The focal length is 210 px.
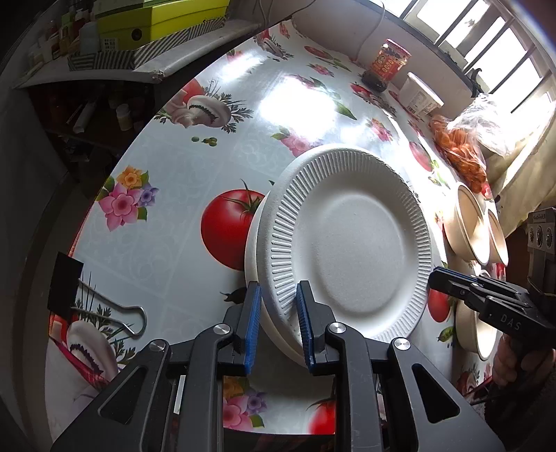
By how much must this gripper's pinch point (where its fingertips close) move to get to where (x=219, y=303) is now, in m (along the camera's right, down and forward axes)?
(-0.039, 0.013, 0.008)

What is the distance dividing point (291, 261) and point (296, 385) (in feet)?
0.315

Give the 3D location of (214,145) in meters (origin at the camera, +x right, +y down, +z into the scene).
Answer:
(-0.059, -0.083, 0.184)

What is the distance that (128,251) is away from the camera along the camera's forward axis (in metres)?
0.130

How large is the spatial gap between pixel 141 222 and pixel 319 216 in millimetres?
135

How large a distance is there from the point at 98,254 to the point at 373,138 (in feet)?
1.157

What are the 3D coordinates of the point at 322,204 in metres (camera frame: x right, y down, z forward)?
(0.034, -0.021, 0.154)

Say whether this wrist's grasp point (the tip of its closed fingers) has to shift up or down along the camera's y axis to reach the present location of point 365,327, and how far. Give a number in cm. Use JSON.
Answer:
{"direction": "down", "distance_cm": 3.9}

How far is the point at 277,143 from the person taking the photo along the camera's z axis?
0.679ft

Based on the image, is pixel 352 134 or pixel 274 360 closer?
pixel 274 360

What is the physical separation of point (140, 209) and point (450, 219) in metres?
0.359

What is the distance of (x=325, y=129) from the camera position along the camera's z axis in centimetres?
24.1

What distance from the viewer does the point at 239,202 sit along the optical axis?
0.559 ft

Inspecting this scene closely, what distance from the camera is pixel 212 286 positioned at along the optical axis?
141mm

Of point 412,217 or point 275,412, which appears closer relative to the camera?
point 275,412

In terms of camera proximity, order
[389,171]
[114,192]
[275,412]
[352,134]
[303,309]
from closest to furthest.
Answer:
1. [303,309]
2. [275,412]
3. [114,192]
4. [389,171]
5. [352,134]

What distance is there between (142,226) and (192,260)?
48 mm

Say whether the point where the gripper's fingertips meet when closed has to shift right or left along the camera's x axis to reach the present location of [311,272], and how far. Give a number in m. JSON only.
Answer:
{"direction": "right", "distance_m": 0.024}

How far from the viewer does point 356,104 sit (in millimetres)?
302

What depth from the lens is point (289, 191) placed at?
133 mm

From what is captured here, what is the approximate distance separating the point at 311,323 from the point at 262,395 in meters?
0.091

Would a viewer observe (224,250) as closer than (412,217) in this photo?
Yes

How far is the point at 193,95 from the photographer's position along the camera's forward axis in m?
0.191

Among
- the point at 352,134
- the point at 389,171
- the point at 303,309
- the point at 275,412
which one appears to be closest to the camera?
the point at 303,309

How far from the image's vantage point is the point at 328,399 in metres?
0.130

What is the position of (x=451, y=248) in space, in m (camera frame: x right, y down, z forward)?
(0.256, 0.022, 0.234)

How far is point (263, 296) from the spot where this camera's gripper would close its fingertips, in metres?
0.015
